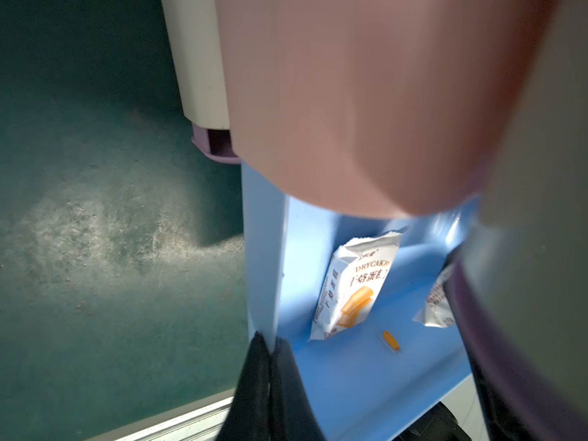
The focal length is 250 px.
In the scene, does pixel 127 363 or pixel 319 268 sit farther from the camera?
pixel 127 363

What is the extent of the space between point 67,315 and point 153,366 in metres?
0.09

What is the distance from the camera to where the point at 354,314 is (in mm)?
170

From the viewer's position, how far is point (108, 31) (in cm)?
11.1

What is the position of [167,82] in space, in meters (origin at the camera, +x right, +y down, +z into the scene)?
(-0.072, -0.073, 0.133)

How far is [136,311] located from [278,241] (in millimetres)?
169

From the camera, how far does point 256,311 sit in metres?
0.09

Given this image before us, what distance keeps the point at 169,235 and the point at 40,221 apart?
69 millimetres

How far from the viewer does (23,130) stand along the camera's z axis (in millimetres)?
108

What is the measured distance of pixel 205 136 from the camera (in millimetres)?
139

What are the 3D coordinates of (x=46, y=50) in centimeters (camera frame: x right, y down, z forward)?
(-11.5, -7.4, 10.2)

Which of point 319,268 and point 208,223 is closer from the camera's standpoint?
point 319,268

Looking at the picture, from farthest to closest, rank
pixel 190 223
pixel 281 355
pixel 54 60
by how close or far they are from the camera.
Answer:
pixel 190 223
pixel 54 60
pixel 281 355

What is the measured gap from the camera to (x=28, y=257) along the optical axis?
12.8 cm

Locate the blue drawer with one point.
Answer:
(341, 382)

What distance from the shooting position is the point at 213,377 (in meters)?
0.25

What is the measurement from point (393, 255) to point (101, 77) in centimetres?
19.1

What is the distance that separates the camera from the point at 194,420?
263mm
